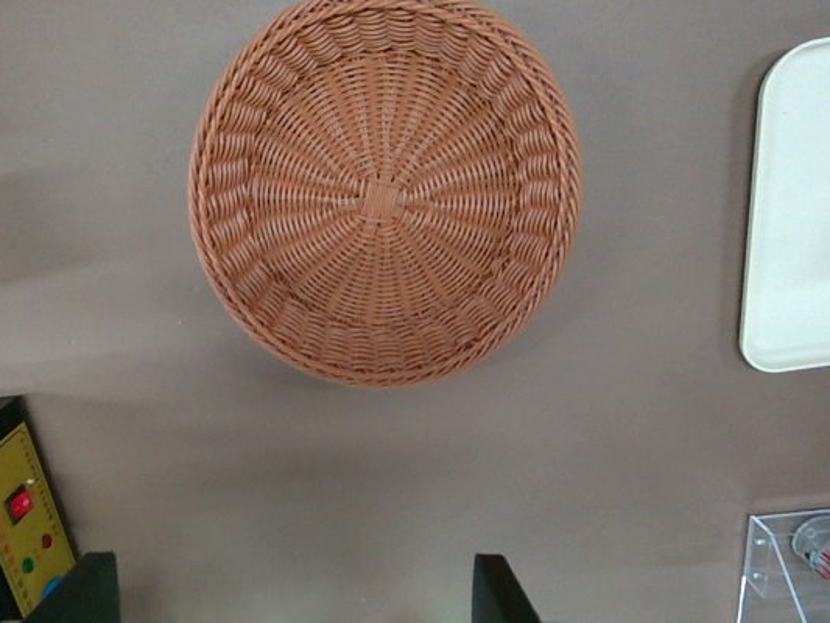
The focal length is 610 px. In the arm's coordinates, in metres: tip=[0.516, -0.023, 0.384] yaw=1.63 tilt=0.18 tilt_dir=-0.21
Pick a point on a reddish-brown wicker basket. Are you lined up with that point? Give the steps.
Reddish-brown wicker basket: at (383, 178)
Spot straight below the gripper: (349, 282)
Error right in the image ≈ 0.028 m
Error up in the image ≈ 0.084 m
Image right, in the arm's axes = (cos(yaw), sin(yaw)) = (cos(1.63), sin(1.63)) = (-0.059, 0.998)
Image up, in the arm's axes = (-sin(yaw), cos(yaw)) = (-0.998, -0.059)
Move = error right × image right + error up × image up = 0.028 × (-0.059, 0.998) + 0.084 × (-0.998, -0.059) = (-0.085, 0.023) m
Target = tip + move = (0.516, -0.023) + (-0.085, 0.023) = (0.431, 0.000) m
Distance to move = √((-0.085)² + 0.023²) = 0.088 m
Lined up (within 0.02 m)? 0.088 ≥ 0.02, so no
